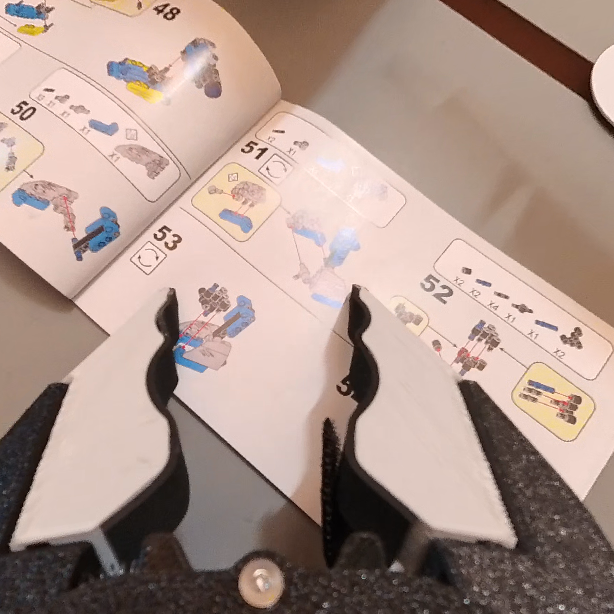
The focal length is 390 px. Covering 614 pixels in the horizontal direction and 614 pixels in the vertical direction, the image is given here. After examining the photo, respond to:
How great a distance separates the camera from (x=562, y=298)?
165 millimetres

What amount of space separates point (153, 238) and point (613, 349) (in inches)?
7.16

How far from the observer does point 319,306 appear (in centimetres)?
14.8

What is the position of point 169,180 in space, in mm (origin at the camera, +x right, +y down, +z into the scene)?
(-57, -50, 156)

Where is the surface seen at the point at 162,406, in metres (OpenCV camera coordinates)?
(-0.036, 0.025, 0.090)

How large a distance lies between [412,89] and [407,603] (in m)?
0.202

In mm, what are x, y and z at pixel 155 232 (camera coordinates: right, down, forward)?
(-63, -30, 155)

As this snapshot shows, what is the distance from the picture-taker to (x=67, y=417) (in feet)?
0.247

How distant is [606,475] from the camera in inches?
5.76

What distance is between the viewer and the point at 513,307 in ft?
0.528

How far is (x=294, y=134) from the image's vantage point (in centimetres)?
17.7

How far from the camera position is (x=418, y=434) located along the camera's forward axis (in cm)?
7.9

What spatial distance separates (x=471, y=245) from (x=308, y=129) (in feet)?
0.279

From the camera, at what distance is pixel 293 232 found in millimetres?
159

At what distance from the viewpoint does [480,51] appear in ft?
0.669

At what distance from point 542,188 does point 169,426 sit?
7.15 inches
